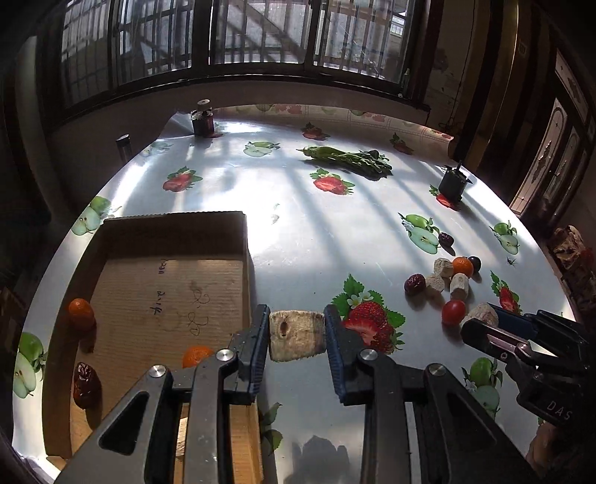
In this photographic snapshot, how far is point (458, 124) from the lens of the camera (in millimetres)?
1052

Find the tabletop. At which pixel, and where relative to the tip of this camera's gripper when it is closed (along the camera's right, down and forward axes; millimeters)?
[320, 231], offset (31, -60, 163)

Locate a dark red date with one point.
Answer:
[86,385]

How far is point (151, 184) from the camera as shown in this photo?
343 millimetres

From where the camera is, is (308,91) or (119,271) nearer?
(119,271)

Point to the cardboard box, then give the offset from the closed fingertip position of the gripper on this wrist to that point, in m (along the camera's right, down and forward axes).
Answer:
[175,238], offset (-0.146, -0.050, 0.119)

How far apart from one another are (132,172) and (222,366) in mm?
453

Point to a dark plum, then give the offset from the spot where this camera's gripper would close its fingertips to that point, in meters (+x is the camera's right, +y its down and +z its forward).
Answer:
(474, 262), offset (0.261, -0.018, 0.133)

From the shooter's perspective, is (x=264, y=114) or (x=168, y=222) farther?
(x=264, y=114)

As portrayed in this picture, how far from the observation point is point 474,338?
4.56 inches

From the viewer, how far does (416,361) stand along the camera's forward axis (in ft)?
0.603

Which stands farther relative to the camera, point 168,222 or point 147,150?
point 147,150

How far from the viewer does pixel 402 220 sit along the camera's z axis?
331mm

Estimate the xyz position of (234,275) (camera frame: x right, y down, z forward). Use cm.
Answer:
(-6.5, 2.5, 23.3)

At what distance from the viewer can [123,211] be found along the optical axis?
28.7 centimetres

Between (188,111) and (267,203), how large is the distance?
1.107 m

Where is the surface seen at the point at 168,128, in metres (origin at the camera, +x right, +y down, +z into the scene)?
(-0.342, -0.327, 0.476)

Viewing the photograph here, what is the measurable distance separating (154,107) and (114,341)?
1333mm

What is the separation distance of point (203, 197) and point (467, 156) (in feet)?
4.932

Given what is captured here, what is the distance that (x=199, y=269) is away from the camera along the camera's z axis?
231mm

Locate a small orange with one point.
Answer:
(80, 310)

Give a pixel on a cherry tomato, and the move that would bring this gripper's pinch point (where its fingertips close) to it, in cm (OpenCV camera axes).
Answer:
(453, 311), offset (16.9, 3.1, 7.0)

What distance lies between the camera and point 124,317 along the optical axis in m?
0.178
